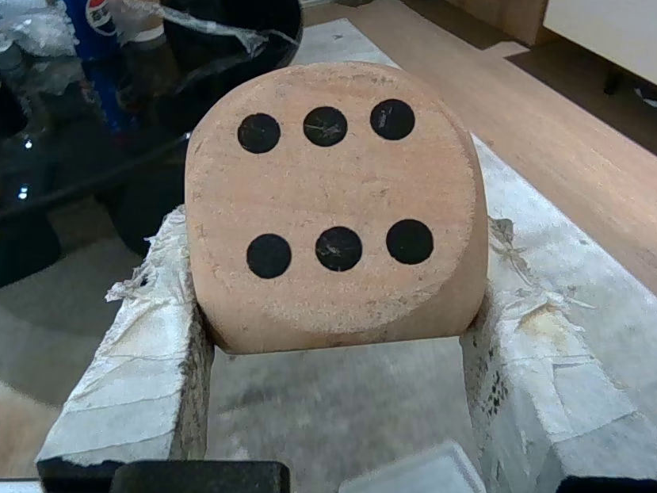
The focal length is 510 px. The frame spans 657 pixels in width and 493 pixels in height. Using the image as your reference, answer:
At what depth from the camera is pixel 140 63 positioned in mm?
704

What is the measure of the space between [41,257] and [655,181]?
51.49 inches

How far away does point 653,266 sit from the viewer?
0.97 m

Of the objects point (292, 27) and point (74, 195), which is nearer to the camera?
point (74, 195)

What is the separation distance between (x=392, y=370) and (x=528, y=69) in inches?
43.83

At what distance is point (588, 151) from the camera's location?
1.24 metres

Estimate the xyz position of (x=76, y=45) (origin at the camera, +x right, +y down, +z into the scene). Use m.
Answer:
(-0.363, -0.288, 0.700)

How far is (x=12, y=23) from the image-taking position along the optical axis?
0.72 metres

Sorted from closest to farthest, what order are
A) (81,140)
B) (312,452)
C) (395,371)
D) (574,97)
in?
(81,140) < (312,452) < (395,371) < (574,97)

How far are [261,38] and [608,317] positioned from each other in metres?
0.72

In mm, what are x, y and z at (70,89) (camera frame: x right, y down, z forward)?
(-348, -210, 656)

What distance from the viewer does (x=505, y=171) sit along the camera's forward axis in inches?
46.73

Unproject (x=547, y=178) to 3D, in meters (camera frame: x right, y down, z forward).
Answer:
(0.479, -0.150, 1.168)

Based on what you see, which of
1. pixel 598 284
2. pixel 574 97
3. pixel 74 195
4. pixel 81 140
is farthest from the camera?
pixel 574 97

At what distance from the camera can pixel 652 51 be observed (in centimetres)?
121.2

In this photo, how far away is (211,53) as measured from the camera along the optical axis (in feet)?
2.34

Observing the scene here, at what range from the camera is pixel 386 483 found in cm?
69.8

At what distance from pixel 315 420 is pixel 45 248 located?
655 mm

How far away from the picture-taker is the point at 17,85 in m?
0.68

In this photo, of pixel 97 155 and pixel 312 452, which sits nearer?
pixel 97 155

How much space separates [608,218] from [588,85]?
566 mm

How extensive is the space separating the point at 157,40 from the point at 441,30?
1.25m

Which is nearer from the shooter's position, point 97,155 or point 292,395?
point 97,155
